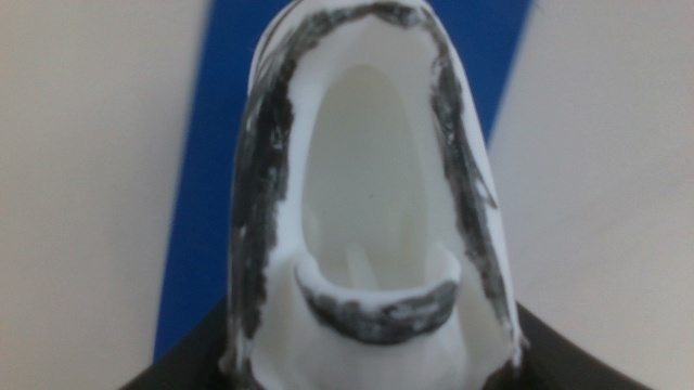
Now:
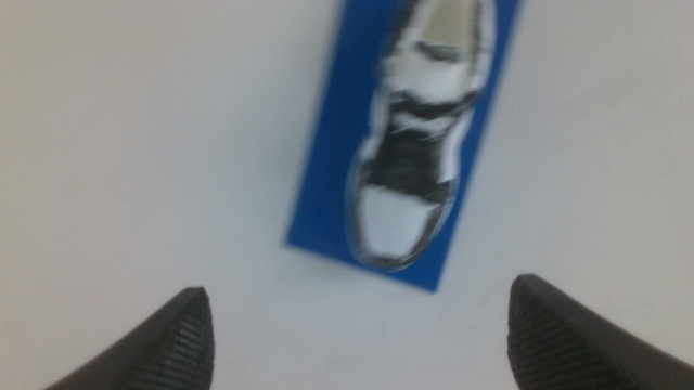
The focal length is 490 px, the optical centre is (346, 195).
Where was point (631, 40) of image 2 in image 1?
[686, 102]
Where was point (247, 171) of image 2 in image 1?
[72, 316]
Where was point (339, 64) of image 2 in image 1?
[211, 138]
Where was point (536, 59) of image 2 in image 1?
[530, 133]
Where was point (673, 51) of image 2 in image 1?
out of view
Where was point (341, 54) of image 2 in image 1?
[212, 122]
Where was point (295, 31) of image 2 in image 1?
[135, 82]
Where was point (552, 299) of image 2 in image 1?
on the gripper
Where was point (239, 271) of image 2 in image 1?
out of view
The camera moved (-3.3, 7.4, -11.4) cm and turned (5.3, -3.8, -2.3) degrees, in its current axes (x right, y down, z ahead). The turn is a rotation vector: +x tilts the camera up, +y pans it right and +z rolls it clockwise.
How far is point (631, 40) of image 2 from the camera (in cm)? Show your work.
In image 1: (686, 102)
Lens distortion: small
With the camera's turn undone = (686, 102) rotated by (-5.3, 3.8, 2.3) degrees = (735, 160)
Parallax in y = 160 − 40 = 120 px
Pixels from centre = 160 − 195 = -35 px
Depth = (focal length × move down − pixels from centre × move ahead) ÷ parallax = (490 × 7.4 − (-35) × (-11.4)) ÷ 120 = (3626 − 399) ÷ 120 = 3227 ÷ 120 = 26.9 cm
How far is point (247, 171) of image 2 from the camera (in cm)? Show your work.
In image 1: (72, 316)
Lens distortion: small
With the camera's turn undone = (72, 316) rotated by (-5.3, 3.8, 2.3) degrees = (101, 350)
Parallax in y = 350 − 171 = 179 px
Pixels from centre = 350 − 195 = 155 px
Depth = (focal length × move down − pixels from centre × move ahead) ÷ parallax = (490 × 7.4 − 155 × (-11.4)) ÷ 179 = (3626 − (-1767)) ÷ 179 = 5393 ÷ 179 = 30.1 cm
